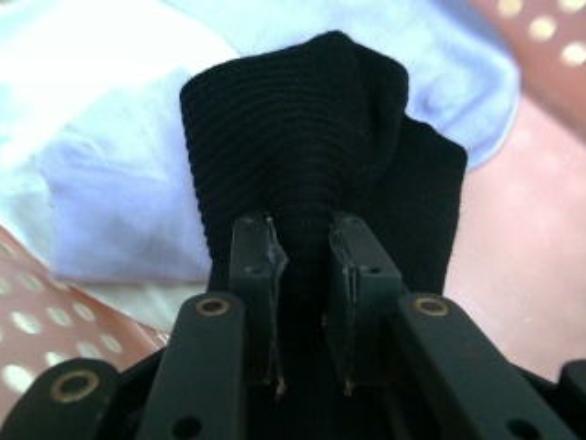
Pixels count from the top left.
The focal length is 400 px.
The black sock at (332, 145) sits 10 cm from the camera.
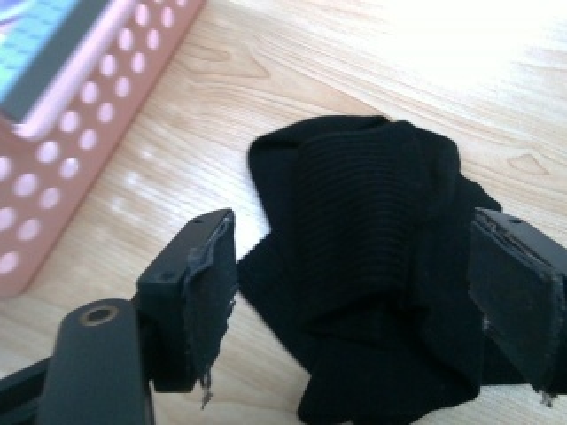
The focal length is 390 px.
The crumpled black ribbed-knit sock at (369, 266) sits 15 cm from the camera.
